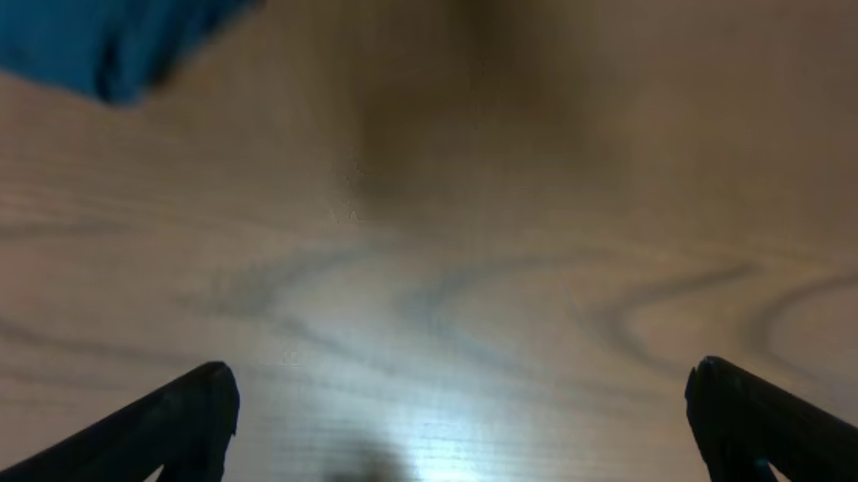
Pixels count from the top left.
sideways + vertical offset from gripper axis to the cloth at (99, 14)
left by 16.7 centimeters; up by 6.0 centimeters
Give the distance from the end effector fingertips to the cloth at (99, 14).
24.3 centimeters
